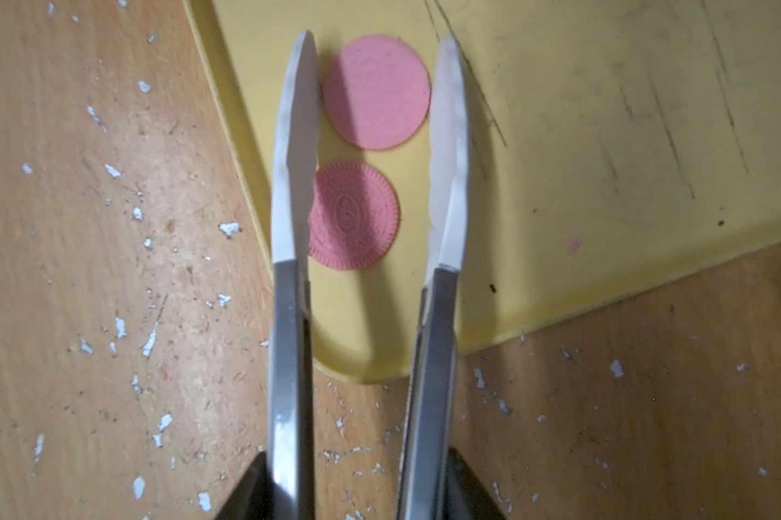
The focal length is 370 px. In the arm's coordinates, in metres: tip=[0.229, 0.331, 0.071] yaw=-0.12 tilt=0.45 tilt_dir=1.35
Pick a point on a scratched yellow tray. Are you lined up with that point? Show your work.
Scratched yellow tray: pixel (664, 76)
Spot straight below the gripper: (342, 383)
Gap right in the image ≈ 0.136 m
Gap up in the image ≈ 0.125 m
Image right, in the arm's axes = (cos(yaw), sin(yaw)) = (cos(-0.12), sin(-0.12)) = (0.993, -0.120)
Image up, in the arm's axes = (-sin(yaw), cos(yaw)) = (0.120, 0.993)
Move = gap right × image right + gap up × image up = 0.136 × (0.993, -0.120) + 0.125 × (0.120, 0.993) = (0.150, 0.108) m
Goal = tip + move = (0.229, 0.331) + (0.150, 0.108) = (0.379, 0.439) m
Length of the move = √(0.150² + 0.108²) = 0.185 m
Lined up (within 0.02 m)? 0.185 ≥ 0.02, so no
